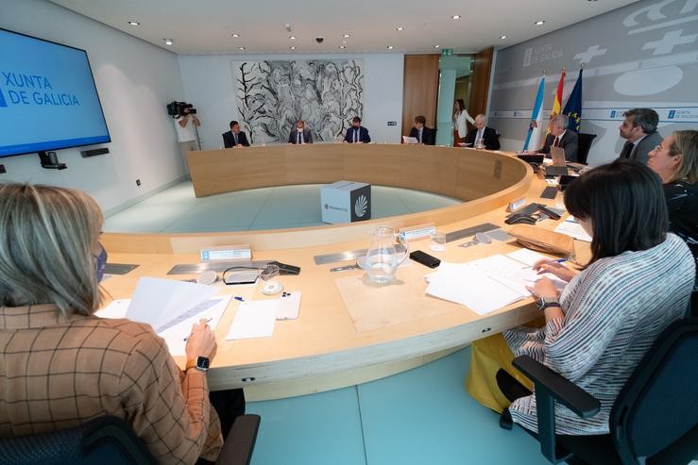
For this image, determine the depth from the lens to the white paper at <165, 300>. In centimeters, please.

About 97.0 centimeters.

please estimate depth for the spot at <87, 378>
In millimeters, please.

About 570 millimeters.

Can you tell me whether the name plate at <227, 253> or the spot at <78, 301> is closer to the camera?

The spot at <78, 301>.

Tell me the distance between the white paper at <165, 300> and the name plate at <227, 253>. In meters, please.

About 0.296 meters.

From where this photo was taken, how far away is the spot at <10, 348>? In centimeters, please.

About 57.5 centimeters.

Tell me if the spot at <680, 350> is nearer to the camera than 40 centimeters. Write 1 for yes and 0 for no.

0

